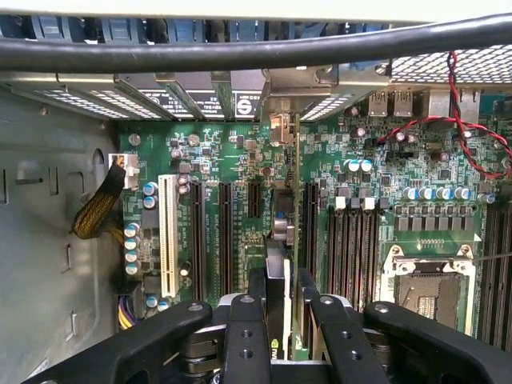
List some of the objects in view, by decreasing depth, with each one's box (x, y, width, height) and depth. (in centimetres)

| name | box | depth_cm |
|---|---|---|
| black memory slot | [490, 212, 15, 135] | 24.9 |
| black expansion slot | [478, 204, 34, 147] | 24.7 |
| green computer motherboard | [119, 115, 378, 219] | 23.8 |
| black memory slot | [339, 213, 14, 85] | 23.6 |
| black memory slot | [342, 210, 17, 99] | 23.5 |
| black memory slot | [350, 211, 16, 100] | 23.4 |
| black memory slot | [364, 212, 15, 93] | 23.3 |
| black memory slot | [327, 206, 15, 88] | 23.2 |
| black expansion slot | [301, 182, 18, 100] | 22.8 |
| black expansion slot | [247, 182, 15, 36] | 22.5 |
| black memory slot | [218, 182, 16, 114] | 22.2 |
| black expansion slot | [190, 182, 16, 119] | 22.2 |
| white PCI slot | [158, 174, 20, 124] | 21.6 |

